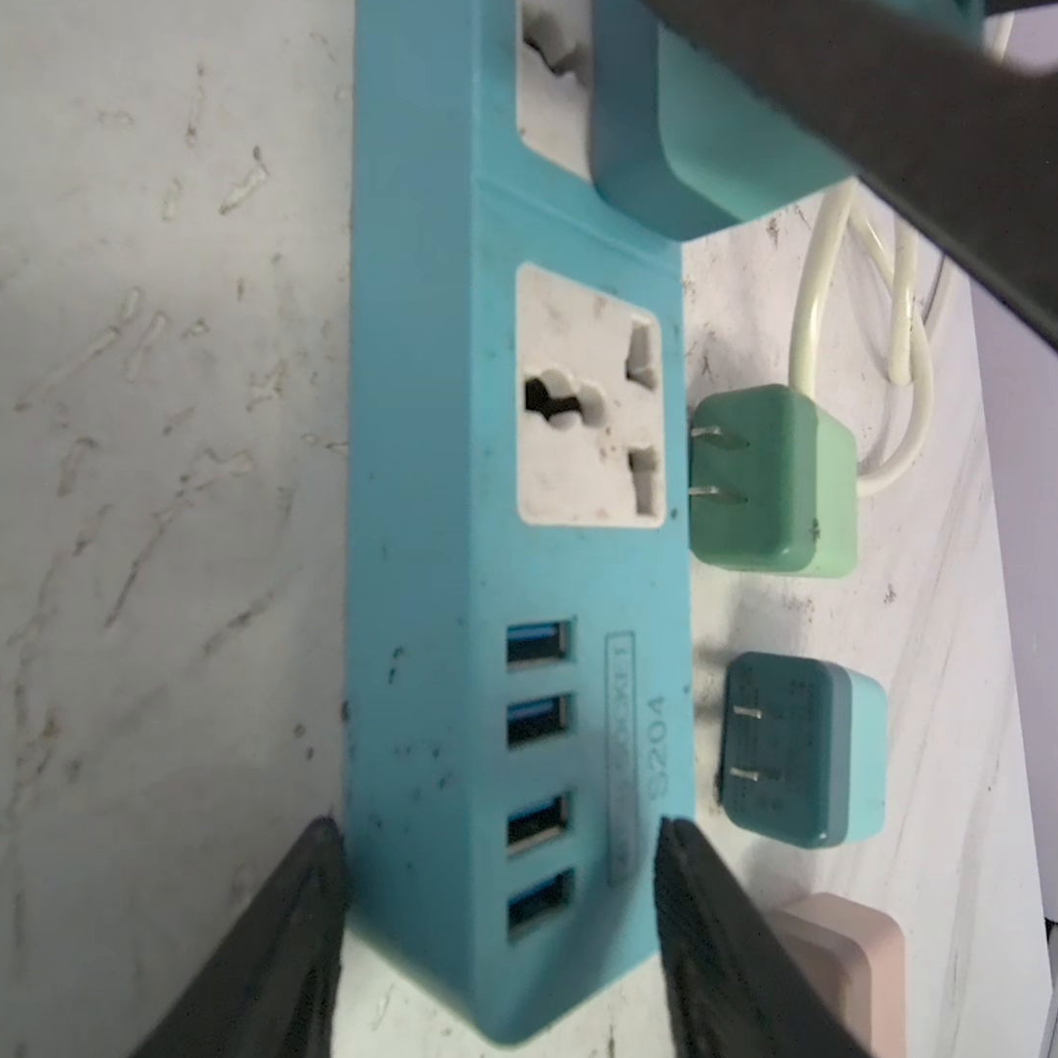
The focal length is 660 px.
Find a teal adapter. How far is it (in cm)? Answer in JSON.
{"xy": [808, 715], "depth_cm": 16.0}
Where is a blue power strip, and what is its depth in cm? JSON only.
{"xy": [521, 706], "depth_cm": 8.9}
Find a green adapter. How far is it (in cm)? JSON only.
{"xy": [769, 451], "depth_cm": 15.7}
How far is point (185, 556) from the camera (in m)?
0.09
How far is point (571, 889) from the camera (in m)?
0.09
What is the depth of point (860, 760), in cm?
16.7
